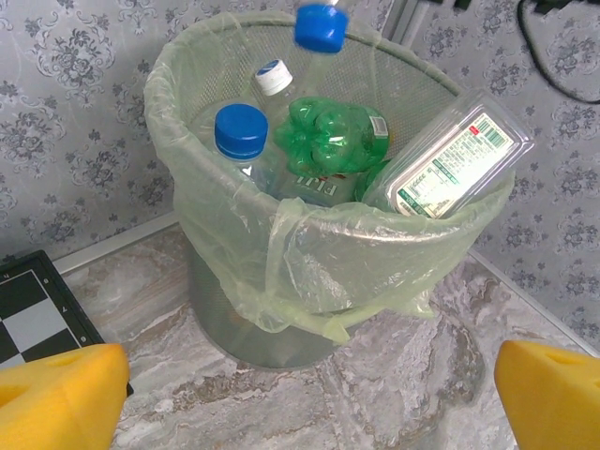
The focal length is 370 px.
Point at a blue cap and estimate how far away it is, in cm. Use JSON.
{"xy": [321, 26], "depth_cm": 20.4}
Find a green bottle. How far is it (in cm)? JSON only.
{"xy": [328, 141], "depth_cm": 28.4}
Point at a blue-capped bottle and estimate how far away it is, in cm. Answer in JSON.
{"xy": [241, 131], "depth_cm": 22.3}
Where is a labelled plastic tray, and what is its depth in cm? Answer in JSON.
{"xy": [450, 169], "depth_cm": 22.4}
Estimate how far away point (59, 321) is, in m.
0.353
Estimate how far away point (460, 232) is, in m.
0.202
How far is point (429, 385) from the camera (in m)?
0.445
